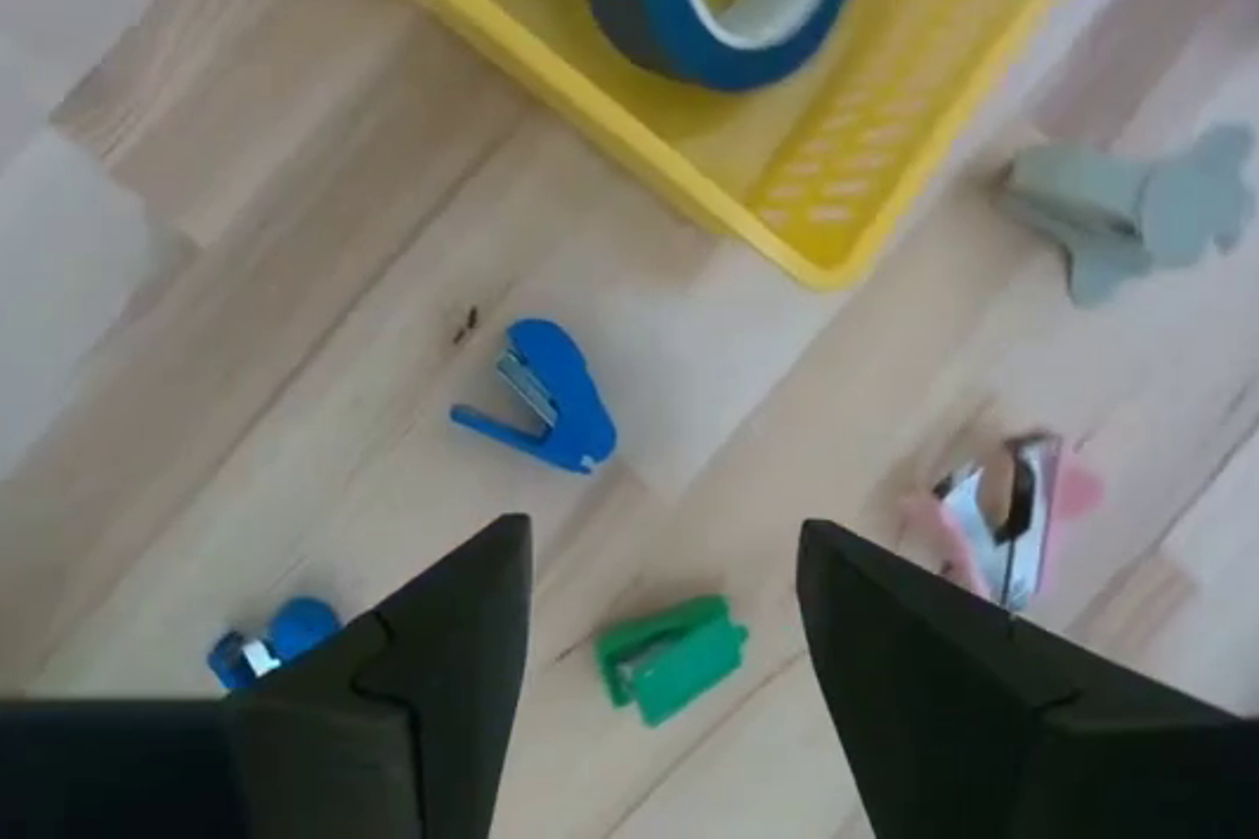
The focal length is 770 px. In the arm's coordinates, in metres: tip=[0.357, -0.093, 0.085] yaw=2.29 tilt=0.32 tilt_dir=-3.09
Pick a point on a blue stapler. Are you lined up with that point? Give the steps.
Blue stapler: pixel (542, 367)
Going straight down, the gripper lands at: (571, 457)
Gap right in the image: about -0.006 m
Gap up in the image: about 0.022 m
Image right, in the arm's axes = (cos(yaw), sin(yaw)) = (cos(2.29), sin(2.29)) = (-0.659, 0.752)
Image up, in the arm's axes = (-sin(yaw), cos(yaw)) = (-0.752, -0.659)
Move = gap right * image right + gap up * image up = -0.006 * (-0.659, 0.752) + 0.022 * (-0.752, -0.659) = (-0.013, -0.019) m
Goal = tip + move = (0.357, -0.093) + (-0.013, -0.019) = (0.344, -0.112) m
Distance to move = sqrt((-0.013)^2 + (-0.019)^2) = 0.023 m
Lined up (within 0.02 m)? 0.023 >= 0.02, so no
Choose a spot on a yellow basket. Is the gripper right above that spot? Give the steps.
Yellow basket: pixel (794, 164)
Going straight down, the gripper lands at: (571, 457)
Gap right in the image: about 0.058 m
Gap up in the image: about 0.072 m
Image right, in the arm's axes = (cos(yaw), sin(yaw)) = (cos(2.29), sin(2.29)) = (-0.659, 0.752)
Image up, in the arm's axes = (-sin(yaw), cos(yaw)) = (-0.752, -0.659)
Move = gap right * image right + gap up * image up = 0.058 * (-0.659, 0.752) + 0.072 * (-0.752, -0.659) = (-0.092, -0.004) m
Goal = tip + move = (0.357, -0.093) + (-0.092, -0.004) = (0.265, -0.097) m
Distance to move = sqrt((-0.092)^2 + (-0.004)^2) = 0.092 m
Lined up (within 0.02 m)? 0.092 >= 0.02, so no
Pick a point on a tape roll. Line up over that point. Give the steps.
Tape roll: pixel (726, 48)
Going straight down, the gripper lands at: (571, 457)
Gap right in the image: about 0.030 m
Gap up in the image: about 0.091 m
Image right, in the arm's axes = (cos(yaw), sin(yaw)) = (cos(2.29), sin(2.29)) = (-0.659, 0.752)
Image up, in the arm's axes = (-sin(yaw), cos(yaw)) = (-0.752, -0.659)
Move = gap right * image right + gap up * image up = 0.030 * (-0.659, 0.752) + 0.091 * (-0.752, -0.659) = (-0.088, -0.037) m
Goal = tip + move = (0.357, -0.093) + (-0.088, -0.037) = (0.269, -0.130) m
Distance to move = sqrt((-0.088)^2 + (-0.037)^2) = 0.095 m
Lined up already (within 0.02 m)? 0.095 >= 0.02, so no
